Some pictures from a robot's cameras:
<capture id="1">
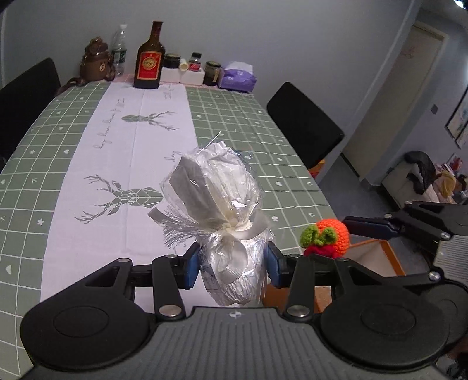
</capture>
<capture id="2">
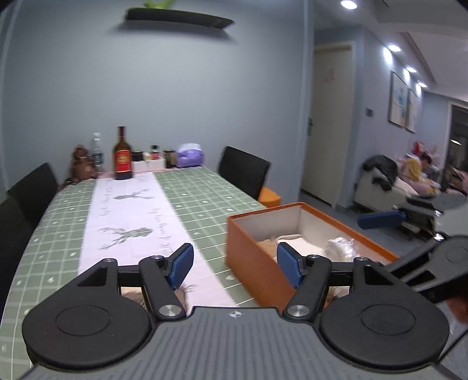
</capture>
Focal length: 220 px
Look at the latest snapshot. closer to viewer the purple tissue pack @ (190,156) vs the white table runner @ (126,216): white table runner
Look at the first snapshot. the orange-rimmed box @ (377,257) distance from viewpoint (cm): 32.6
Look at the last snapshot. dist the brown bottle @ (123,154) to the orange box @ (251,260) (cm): 82.6
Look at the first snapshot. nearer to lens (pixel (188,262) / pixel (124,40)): pixel (188,262)
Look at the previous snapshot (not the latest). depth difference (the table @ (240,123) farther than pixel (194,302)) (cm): 39.0
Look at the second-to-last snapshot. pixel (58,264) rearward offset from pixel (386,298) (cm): 17.4
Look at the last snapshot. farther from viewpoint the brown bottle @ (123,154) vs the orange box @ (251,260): brown bottle
